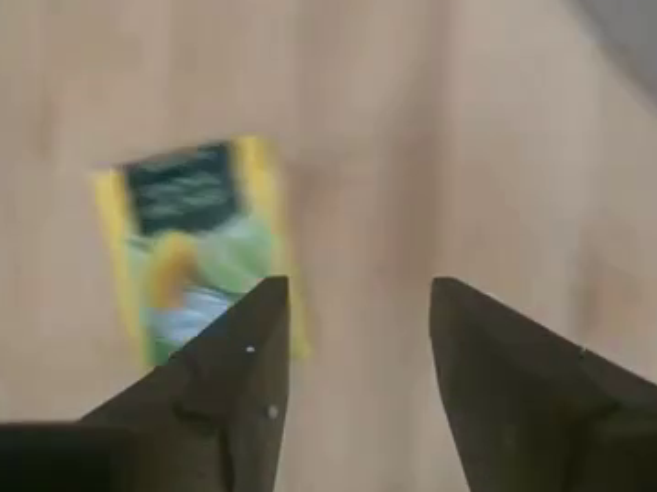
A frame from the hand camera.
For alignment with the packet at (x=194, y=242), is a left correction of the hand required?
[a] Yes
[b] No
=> [a]
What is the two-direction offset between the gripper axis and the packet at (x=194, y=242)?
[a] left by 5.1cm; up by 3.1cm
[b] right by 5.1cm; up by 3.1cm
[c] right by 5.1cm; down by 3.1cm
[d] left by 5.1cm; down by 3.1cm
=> [d]
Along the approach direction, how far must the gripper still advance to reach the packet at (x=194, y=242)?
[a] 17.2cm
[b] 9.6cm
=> [b]
